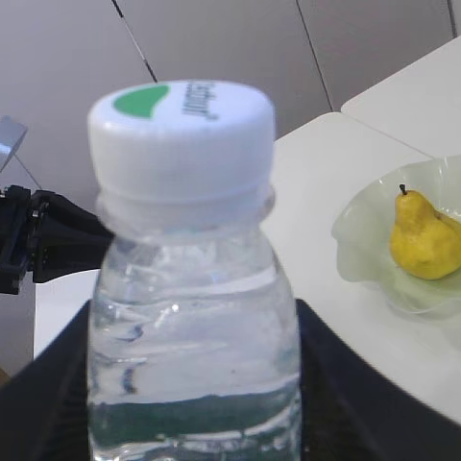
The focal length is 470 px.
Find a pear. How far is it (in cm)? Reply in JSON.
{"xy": [428, 238], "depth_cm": 46.5}
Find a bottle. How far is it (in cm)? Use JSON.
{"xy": [192, 317], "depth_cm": 10.2}
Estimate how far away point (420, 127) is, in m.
0.713
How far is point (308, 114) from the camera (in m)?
1.327
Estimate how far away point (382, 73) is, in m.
1.331
